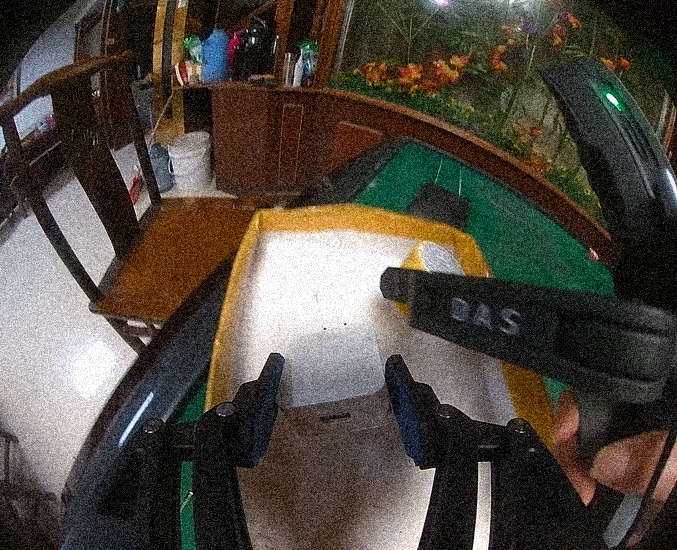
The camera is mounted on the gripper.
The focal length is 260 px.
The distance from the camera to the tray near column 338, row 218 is eighteen centimetres.
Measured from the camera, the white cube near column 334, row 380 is ten centimetres away.
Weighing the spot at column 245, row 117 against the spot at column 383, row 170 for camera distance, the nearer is the spot at column 383, row 170.
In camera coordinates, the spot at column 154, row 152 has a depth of one hundred twenty-five centimetres.
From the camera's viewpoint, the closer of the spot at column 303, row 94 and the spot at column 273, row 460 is the spot at column 273, row 460.
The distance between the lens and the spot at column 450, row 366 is seventeen centimetres.
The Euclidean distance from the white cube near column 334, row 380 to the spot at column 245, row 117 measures one hundred forty-three centimetres.
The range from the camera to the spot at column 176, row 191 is one hundred forty-seven centimetres.
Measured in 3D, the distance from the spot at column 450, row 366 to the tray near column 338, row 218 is thirteen centimetres.
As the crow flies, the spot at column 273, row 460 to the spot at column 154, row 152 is one hundred ninety-four centimetres.
